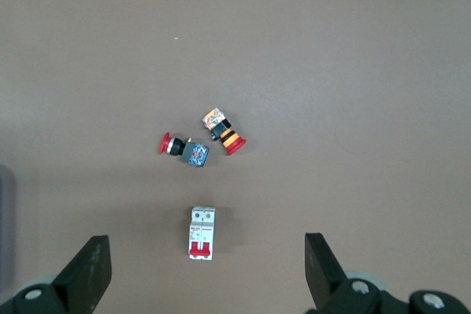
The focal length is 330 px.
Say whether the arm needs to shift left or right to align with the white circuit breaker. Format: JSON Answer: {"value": "left"}
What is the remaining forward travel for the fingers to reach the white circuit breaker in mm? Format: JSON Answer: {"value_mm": 326}
